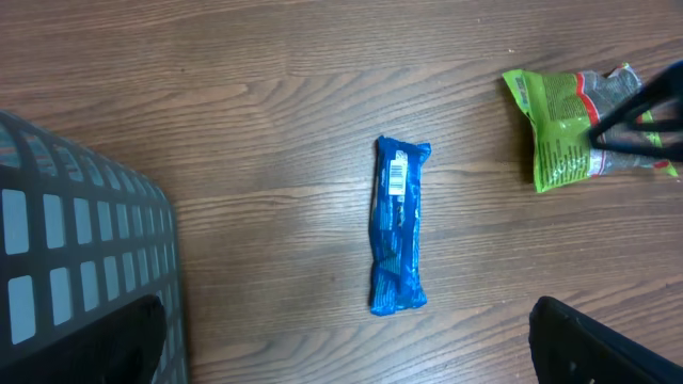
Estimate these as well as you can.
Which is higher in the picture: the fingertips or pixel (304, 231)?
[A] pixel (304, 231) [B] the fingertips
[A] pixel (304, 231)
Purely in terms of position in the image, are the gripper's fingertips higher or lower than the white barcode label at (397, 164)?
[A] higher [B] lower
[B] lower
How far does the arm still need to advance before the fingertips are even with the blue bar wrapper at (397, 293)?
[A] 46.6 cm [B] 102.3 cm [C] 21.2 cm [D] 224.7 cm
[C] 21.2 cm
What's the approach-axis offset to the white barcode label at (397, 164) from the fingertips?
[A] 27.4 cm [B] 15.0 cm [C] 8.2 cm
[A] 27.4 cm
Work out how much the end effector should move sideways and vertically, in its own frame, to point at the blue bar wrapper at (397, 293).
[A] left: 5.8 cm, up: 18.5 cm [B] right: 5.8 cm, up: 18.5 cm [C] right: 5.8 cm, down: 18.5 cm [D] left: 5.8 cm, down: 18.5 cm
[C] right: 5.8 cm, down: 18.5 cm
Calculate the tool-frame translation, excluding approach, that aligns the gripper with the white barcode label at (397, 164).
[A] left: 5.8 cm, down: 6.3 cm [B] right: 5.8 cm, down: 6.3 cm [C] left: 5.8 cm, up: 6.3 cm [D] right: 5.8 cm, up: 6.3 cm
[B] right: 5.8 cm, down: 6.3 cm
